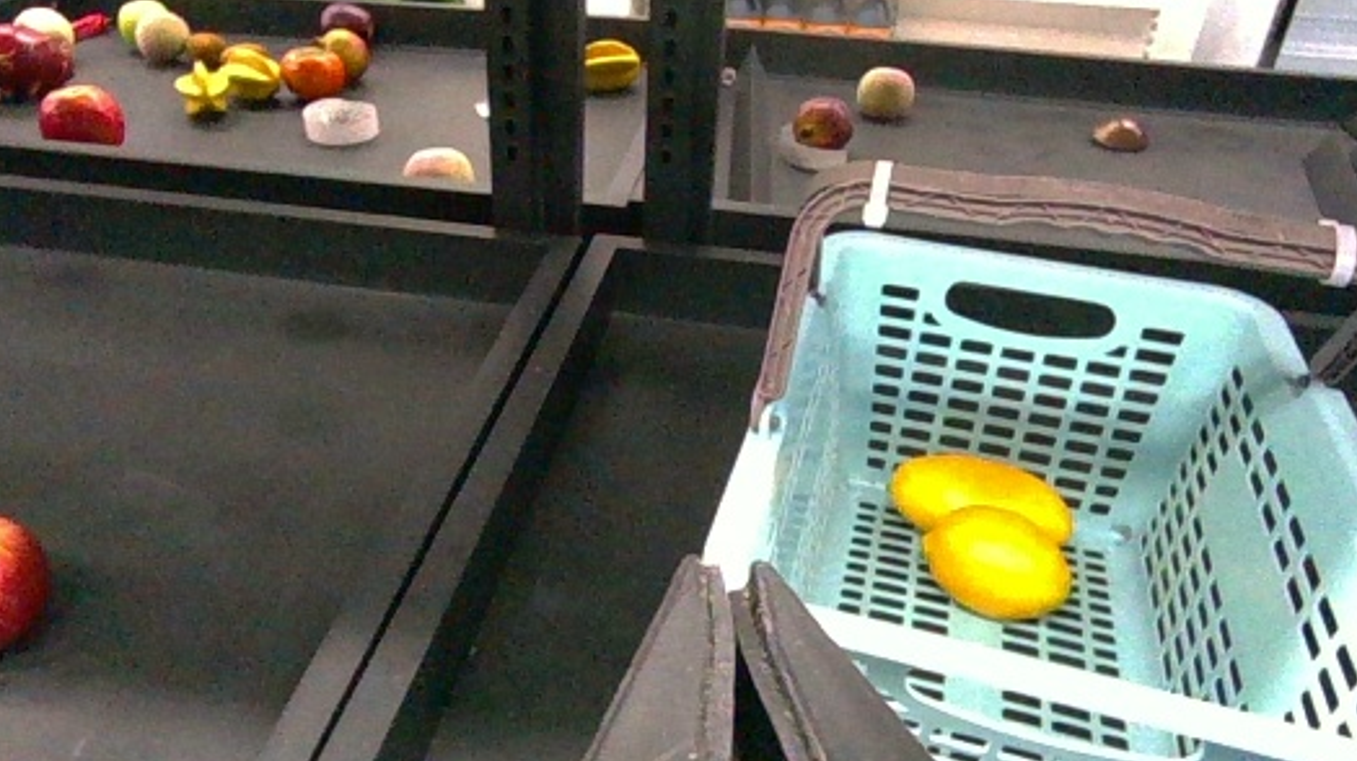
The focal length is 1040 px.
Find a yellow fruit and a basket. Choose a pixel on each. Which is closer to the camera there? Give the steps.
Yellow fruit: at (998, 565), depth ≈ 62.0 cm
Basket: at (1244, 671), depth ≈ 50.4 cm
Depths: 50.4 < 62.0
Answer: basket
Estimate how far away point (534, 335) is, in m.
0.843
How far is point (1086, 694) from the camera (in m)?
0.358
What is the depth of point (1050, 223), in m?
0.465
